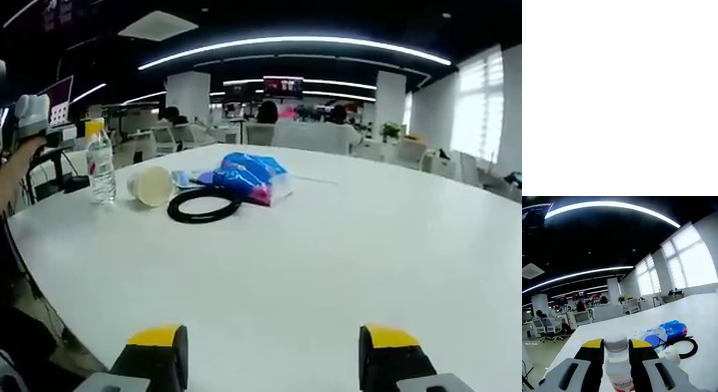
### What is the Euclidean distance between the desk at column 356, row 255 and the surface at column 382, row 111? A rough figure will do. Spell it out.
Six hundred ten centimetres

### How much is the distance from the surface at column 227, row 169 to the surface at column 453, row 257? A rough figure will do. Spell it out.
Forty-three centimetres

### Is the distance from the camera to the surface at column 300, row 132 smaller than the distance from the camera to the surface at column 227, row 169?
No

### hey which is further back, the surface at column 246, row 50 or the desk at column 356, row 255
The surface at column 246, row 50

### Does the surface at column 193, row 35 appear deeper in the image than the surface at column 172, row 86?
No

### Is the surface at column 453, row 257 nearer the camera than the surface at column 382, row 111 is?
Yes

